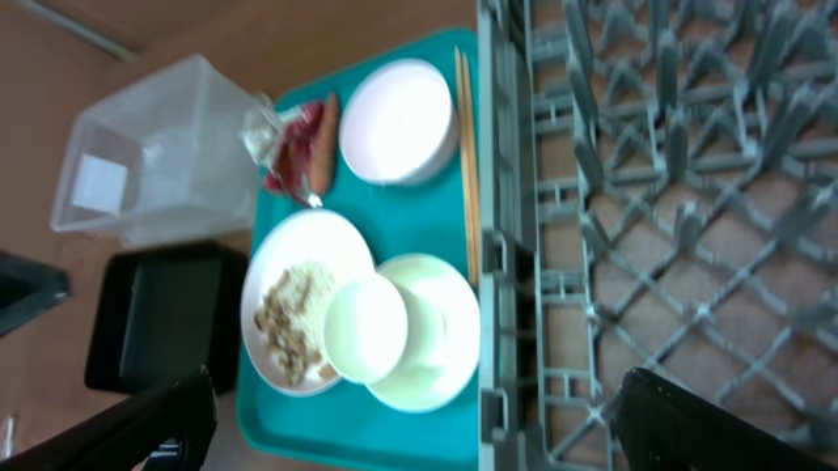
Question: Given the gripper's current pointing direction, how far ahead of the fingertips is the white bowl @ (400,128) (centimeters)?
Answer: 36.3

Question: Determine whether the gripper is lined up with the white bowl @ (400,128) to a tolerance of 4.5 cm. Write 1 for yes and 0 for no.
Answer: 1

